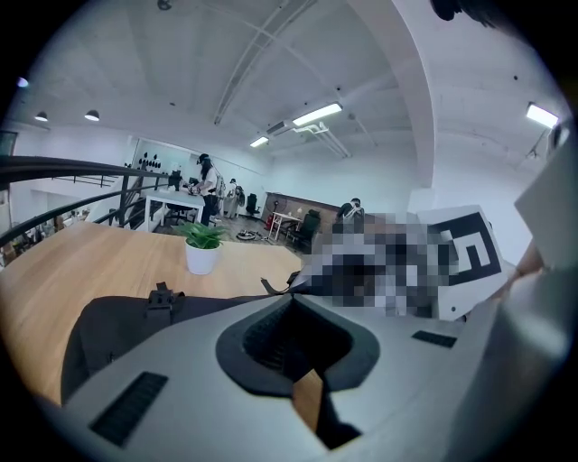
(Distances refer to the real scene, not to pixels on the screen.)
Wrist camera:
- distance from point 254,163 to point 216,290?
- Straight line: 589.2 centimetres.
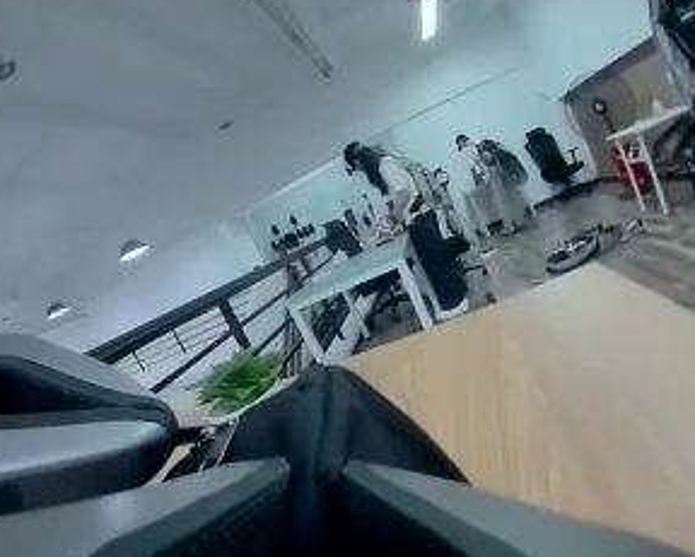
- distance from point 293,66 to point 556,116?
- Straight line: 379.6 centimetres.
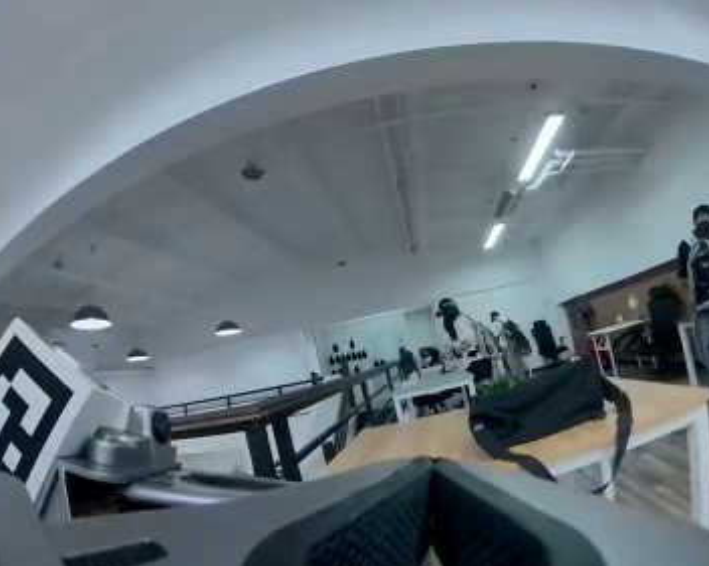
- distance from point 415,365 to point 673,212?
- Straight line: 381.9 centimetres.
